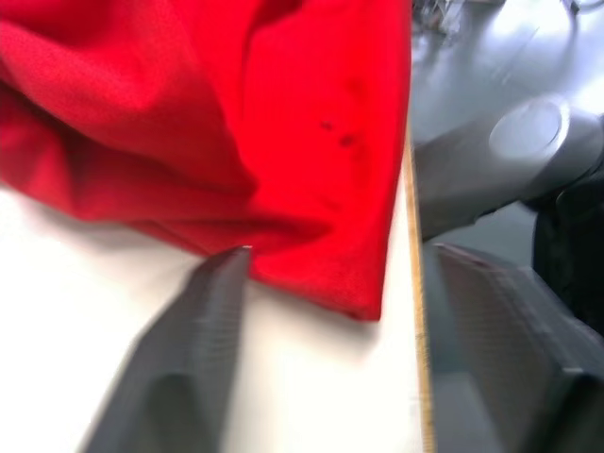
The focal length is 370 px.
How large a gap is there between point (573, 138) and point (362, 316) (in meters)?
0.294

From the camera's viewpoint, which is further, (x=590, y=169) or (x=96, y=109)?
(x=590, y=169)

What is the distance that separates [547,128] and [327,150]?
10.57 inches

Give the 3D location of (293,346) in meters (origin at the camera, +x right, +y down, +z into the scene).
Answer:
(-0.003, 0.037, 0.115)

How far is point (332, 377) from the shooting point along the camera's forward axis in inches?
4.38

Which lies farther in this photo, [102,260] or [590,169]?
[590,169]

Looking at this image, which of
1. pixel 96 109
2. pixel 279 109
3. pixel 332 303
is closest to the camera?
pixel 96 109

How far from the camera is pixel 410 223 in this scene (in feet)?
0.504

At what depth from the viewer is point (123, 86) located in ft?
0.238

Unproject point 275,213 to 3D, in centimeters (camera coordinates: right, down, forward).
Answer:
(-0.8, -0.4, 11.0)

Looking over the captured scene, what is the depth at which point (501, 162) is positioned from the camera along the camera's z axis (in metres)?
0.326

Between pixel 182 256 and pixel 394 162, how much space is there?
0.081 meters

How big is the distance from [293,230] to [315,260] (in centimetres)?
1.3

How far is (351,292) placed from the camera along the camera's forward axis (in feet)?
0.339

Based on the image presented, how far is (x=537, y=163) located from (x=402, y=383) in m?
0.270

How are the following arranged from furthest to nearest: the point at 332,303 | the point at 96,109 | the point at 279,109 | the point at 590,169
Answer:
the point at 590,169 > the point at 279,109 > the point at 332,303 > the point at 96,109

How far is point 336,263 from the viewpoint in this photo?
10.7cm

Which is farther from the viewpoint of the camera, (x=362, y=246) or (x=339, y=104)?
(x=339, y=104)

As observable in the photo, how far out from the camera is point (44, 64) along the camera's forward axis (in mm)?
74

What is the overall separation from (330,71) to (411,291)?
99 mm

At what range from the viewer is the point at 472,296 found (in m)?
0.081

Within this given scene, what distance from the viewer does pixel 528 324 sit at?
6.4cm

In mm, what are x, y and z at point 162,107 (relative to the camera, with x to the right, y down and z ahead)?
(-27, -23, 72)
